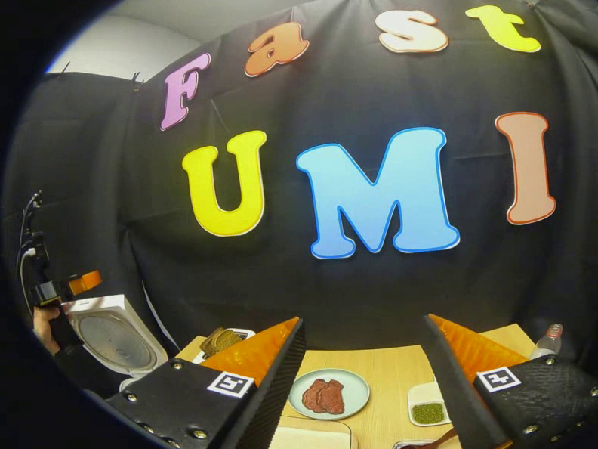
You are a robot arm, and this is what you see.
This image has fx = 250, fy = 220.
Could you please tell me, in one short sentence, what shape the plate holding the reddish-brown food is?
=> The plate is round.
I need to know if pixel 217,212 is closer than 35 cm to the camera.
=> no
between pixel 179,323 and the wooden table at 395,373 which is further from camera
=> pixel 179,323
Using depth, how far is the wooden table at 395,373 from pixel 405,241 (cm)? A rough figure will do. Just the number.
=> 40
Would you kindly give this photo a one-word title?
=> Letters
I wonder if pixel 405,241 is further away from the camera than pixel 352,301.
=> no
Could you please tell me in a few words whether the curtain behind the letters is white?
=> No, it's black.
